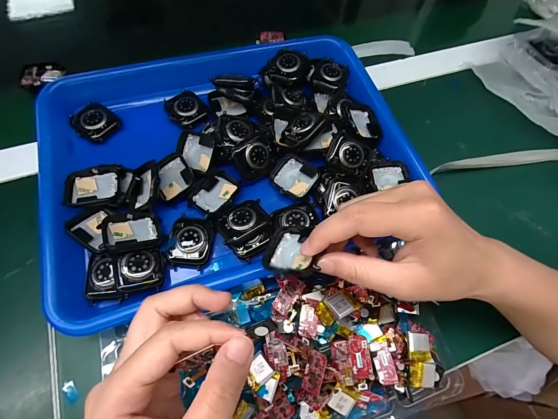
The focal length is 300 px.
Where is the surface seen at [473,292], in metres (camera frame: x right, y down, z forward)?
(0.126, 0.054, 0.193)

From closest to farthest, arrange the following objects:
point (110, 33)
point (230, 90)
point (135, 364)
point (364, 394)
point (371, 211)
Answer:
point (135, 364) < point (371, 211) < point (364, 394) < point (230, 90) < point (110, 33)

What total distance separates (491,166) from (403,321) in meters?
0.20

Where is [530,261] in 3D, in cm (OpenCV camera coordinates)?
(18.3, 3.8, 21.7)

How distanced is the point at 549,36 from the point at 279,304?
0.45m

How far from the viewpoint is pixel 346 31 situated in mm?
1772

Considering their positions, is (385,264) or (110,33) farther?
(110,33)

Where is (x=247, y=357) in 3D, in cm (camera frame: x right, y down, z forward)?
(-1.5, 7.3, 14.6)

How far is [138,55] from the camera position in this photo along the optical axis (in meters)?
1.03

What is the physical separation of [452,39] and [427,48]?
0.08m

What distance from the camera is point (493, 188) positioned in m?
0.32

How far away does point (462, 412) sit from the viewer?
0.83 metres

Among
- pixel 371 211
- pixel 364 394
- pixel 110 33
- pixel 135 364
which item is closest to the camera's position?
pixel 135 364

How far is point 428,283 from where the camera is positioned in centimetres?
18.3

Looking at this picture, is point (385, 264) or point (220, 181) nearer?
point (385, 264)

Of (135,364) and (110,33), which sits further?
(110,33)

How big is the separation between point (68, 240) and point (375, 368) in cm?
25.9

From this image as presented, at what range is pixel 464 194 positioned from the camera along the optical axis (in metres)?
0.32

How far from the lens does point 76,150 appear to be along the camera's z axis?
0.28m

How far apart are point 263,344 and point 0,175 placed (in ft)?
1.06

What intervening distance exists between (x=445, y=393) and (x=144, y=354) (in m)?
0.23

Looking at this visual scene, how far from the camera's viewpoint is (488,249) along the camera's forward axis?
19.6cm

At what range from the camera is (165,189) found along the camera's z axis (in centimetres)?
27.4
